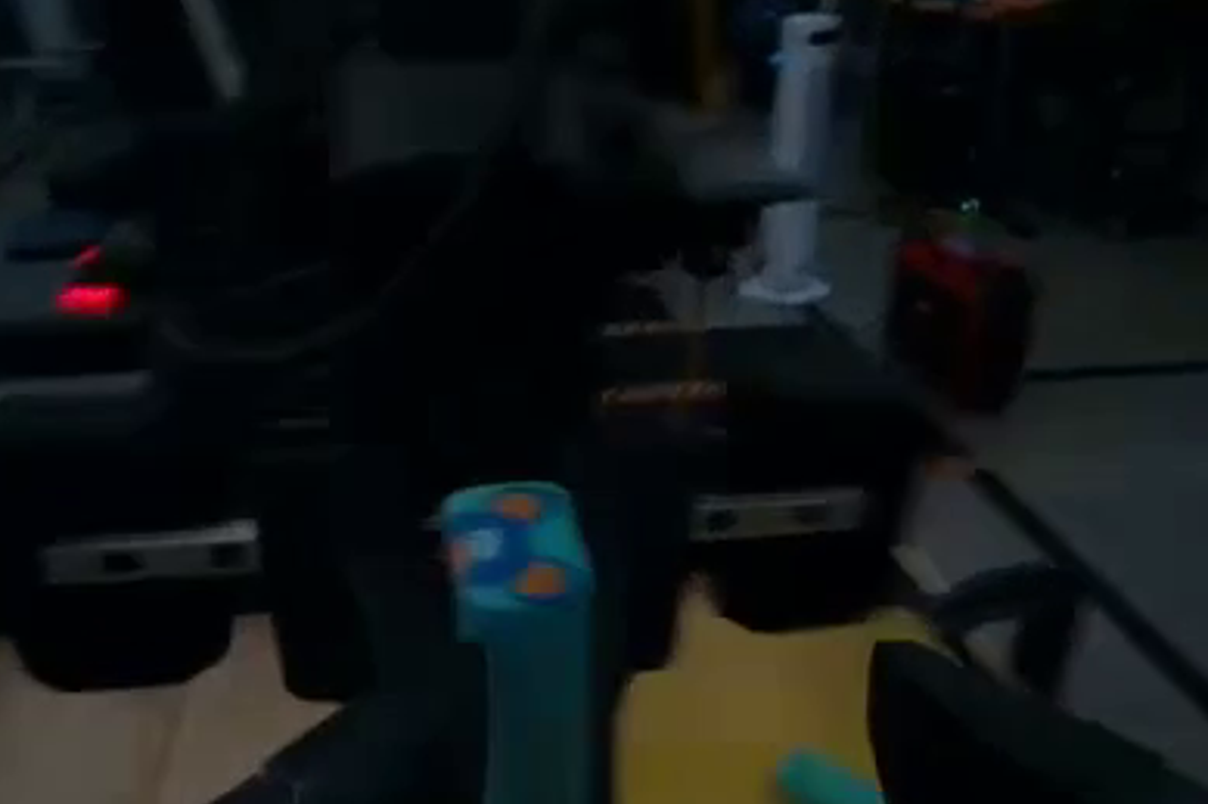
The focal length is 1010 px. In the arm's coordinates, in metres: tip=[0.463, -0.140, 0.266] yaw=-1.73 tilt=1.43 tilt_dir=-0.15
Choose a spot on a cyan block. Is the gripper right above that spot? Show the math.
Cyan block: at (517, 737)
Where the gripper would land: below the image
Offset right in the image ~ -0.020 m
Offset up in the image ~ 0.015 m
Image right, in the arm's axes = (cos(yaw), sin(yaw)) = (cos(-1.73), sin(-1.73)) = (-0.159, -0.987)
Image up, in the arm's axes = (-sin(yaw), cos(yaw)) = (0.987, -0.159)
Move = offset right * image right + offset up * image up = -0.020 * (-0.159, -0.987) + 0.015 * (0.987, -0.159) = (0.018, 0.017) m
Target = tip + move = (0.463, -0.140) + (0.018, 0.017) = (0.481, -0.123) m
Distance to move = sqrt(0.018**2 + 0.017**2) = 0.025 m
Lined up (within 0.02 m)? 0.025 >= 0.02, so no
